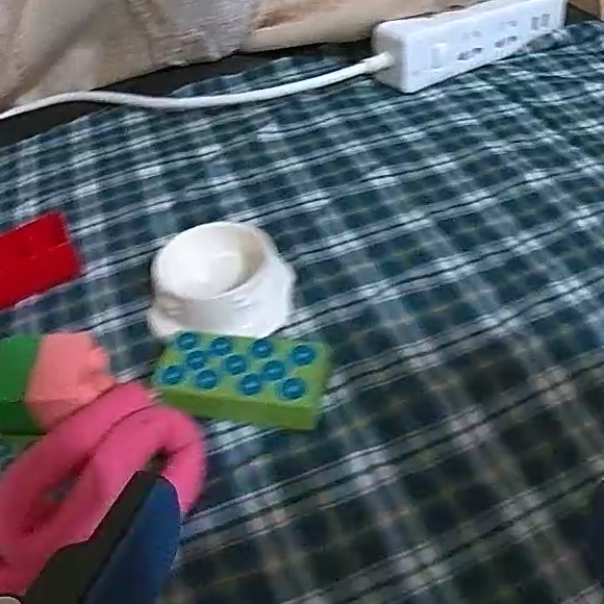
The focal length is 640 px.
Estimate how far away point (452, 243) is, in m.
0.299
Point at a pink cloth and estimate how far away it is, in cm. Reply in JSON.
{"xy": [66, 499], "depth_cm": 16.3}
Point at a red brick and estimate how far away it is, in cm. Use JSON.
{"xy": [16, 265], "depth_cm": 26.3}
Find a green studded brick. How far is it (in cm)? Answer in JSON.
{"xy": [245, 381], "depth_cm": 22.0}
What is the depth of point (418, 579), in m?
0.184
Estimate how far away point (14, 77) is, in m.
0.382
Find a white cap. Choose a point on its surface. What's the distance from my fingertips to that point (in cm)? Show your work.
Where the fingertips would meet: pixel (379, 476), depth ≈ 13.1 cm
White cap: pixel (222, 293), depth ≈ 24.5 cm
Ahead = object depth − fingertip depth = 24.5 − 13.1 = 11.4 cm
Right of the fingertips ≈ -6.1 cm
Down from the fingertips ≈ -4.1 cm
Total distance = √(ahead² + right² + down²) = √(11.4² + (-6.1)² + (-4.1)²) = 13.6 cm
